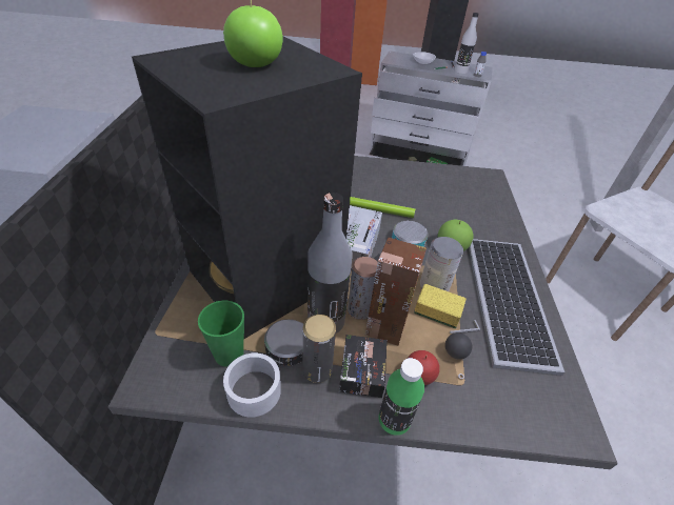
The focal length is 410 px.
I'd like the distance from the camera to the can at (285, 342).
[A] 139.9 cm [B] 263.2 cm [C] 39.6 cm [D] 74.4 cm
Answer: [D]
Could you estimate how far the spot at (516, 412) is from the camera?
[A] 70.9 cm [B] 29.9 cm [C] 46.0 cm
Answer: [A]
depth of the spot at (511, 339)
[A] 121.4 cm [B] 80.1 cm
Answer: [B]
Give the depth of the box at (394, 289) relative to the camera.
[A] 34.3 cm [B] 69.7 cm [C] 16.9 cm [D] 8.3 cm
Answer: [B]
Tell which is farther away: the spot at (198, 273) or the spot at (375, 347).
[A] the spot at (198, 273) [B] the spot at (375, 347)
Answer: [A]
